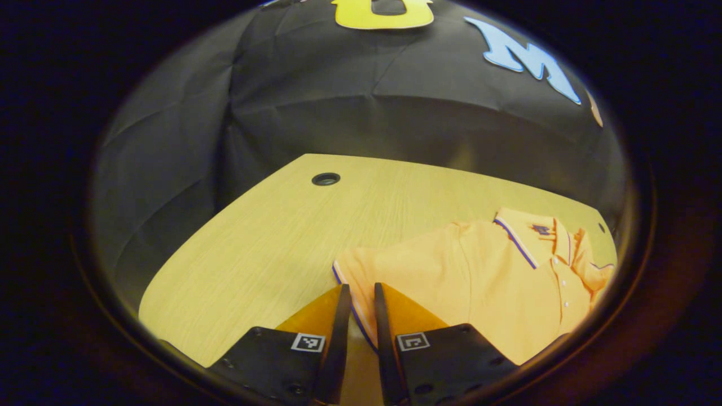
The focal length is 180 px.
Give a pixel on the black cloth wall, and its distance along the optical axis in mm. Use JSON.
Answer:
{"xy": [316, 101], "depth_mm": 429}

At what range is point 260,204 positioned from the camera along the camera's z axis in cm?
29.0

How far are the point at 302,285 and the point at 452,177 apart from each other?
368 mm

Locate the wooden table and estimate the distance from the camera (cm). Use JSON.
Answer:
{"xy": [271, 237], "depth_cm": 21.8}

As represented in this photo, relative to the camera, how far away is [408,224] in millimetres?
238

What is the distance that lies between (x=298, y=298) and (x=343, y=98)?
50.4 cm

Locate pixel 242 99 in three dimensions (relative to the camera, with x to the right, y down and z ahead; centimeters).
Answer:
(-47.5, -49.4, 47.5)

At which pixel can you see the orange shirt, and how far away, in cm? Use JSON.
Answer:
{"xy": [479, 282], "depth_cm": 14.6}

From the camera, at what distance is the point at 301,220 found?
0.249m

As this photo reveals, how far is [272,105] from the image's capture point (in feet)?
1.544

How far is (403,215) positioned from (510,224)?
0.174 metres

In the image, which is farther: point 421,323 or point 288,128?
point 288,128

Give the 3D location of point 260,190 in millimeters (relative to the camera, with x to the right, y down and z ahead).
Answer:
(-213, -43, 339)

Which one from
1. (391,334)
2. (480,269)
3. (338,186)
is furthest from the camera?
(338,186)

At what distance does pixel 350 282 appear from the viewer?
15.0cm

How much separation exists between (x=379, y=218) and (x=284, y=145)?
490 mm

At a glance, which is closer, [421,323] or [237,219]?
[421,323]

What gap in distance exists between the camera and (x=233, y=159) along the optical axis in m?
0.628

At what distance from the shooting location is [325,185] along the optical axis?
0.343 m

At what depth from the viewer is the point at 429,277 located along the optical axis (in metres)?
0.159
